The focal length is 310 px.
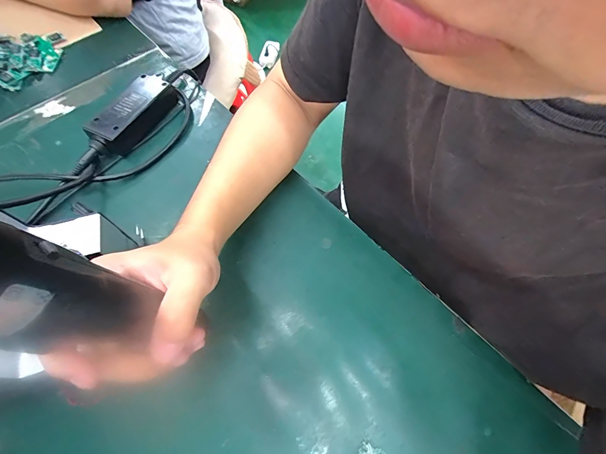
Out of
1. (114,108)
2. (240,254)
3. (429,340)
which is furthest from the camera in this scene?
(114,108)

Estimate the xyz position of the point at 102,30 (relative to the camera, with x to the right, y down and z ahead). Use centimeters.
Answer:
(-33.2, -32.5, 51.7)

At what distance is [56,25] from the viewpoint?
51.2 cm

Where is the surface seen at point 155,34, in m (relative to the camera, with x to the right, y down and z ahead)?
(-0.321, -0.418, 0.680)

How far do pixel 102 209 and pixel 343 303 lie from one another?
11.56 inches

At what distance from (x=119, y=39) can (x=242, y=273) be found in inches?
17.80

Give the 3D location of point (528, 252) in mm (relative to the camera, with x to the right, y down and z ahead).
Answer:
(158, 18, 219)

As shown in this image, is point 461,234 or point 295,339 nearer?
point 461,234

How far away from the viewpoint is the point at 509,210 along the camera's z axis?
0.224 m

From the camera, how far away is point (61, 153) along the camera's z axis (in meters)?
0.406

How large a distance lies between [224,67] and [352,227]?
71.4cm

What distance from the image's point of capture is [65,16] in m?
0.522

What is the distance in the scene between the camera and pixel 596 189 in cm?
16.9

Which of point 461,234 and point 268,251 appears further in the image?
point 268,251

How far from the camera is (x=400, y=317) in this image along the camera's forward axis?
0.311m

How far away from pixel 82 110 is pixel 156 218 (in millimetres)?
219

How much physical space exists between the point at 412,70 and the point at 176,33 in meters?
0.672

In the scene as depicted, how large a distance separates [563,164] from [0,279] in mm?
260

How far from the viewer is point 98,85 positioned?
1.484 feet

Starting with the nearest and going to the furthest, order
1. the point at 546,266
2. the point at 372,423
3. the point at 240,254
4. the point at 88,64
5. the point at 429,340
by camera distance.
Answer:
the point at 546,266
the point at 372,423
the point at 429,340
the point at 240,254
the point at 88,64

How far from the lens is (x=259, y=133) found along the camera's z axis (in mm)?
334

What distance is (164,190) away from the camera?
1.240 feet

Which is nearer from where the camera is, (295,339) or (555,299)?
(555,299)
